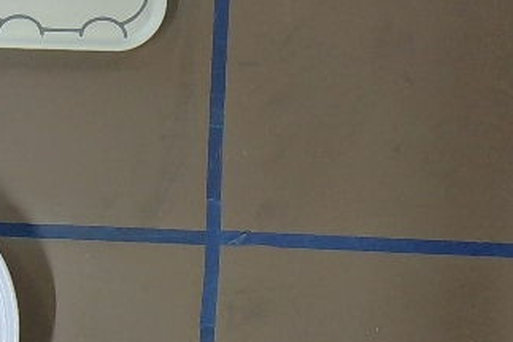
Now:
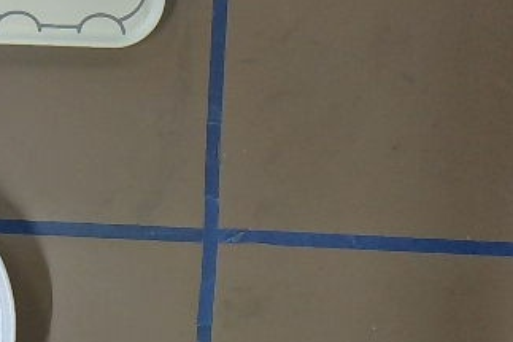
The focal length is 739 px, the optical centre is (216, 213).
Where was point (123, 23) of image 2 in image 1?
[125, 26]
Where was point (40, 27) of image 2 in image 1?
[42, 31]
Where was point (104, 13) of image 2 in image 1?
[105, 16]
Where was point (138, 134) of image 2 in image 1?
[141, 137]
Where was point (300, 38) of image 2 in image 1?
[302, 41]
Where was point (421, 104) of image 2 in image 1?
[423, 105]
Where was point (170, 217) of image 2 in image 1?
[173, 219]
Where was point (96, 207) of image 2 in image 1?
[98, 210]
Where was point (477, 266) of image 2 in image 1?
[479, 267]
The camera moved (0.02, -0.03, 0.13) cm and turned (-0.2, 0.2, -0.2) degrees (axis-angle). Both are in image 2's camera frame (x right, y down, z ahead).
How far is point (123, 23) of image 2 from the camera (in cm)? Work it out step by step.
In image 1: (125, 26)
Lens distortion: small
Without the rotation = (125, 26) rotated by (0.2, -0.2, 0.2) degrees = (123, 23)
Parallax in x = 123 - 123 = 0 px, too small to triangulate
Depth ~ 49.7 cm
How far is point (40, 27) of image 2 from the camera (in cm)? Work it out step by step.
In image 1: (42, 31)
Lens distortion: small
Without the rotation = (42, 31) rotated by (0.2, -0.2, 0.2) degrees = (40, 27)
Parallax in x = 40 - 40 = 0 px, too small to triangulate
Depth ~ 49.7 cm
